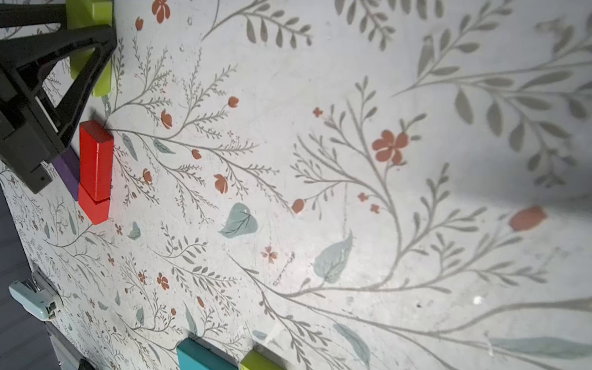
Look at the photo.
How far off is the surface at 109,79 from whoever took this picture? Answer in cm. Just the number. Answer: 21.6
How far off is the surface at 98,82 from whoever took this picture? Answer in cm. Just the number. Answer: 21.6
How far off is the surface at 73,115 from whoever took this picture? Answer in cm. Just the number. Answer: 18.2
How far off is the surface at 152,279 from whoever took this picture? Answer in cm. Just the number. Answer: 27.1
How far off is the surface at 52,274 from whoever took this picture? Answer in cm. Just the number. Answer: 44.1
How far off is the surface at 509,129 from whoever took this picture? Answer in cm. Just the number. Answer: 12.2
